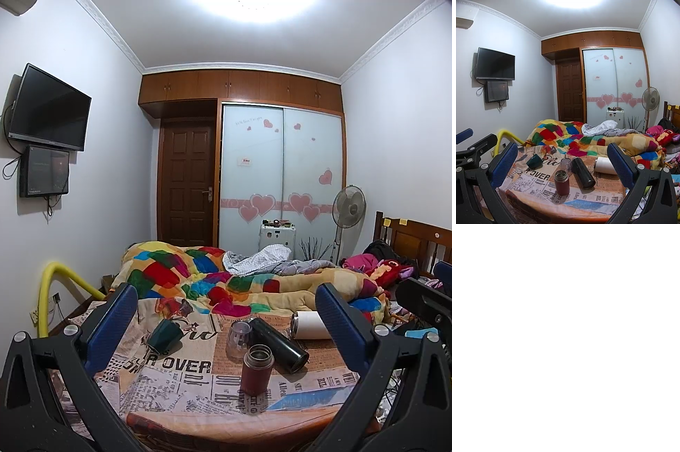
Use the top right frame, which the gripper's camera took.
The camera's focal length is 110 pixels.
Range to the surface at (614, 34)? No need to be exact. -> 183 centimeters, roughly.
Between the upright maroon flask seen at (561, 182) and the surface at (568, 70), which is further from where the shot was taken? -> My answer is the surface at (568, 70).
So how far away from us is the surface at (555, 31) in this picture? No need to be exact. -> Approximately 207 centimeters.
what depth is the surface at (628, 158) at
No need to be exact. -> The depth is 9 centimeters.
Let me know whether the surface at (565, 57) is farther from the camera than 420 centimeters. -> nope
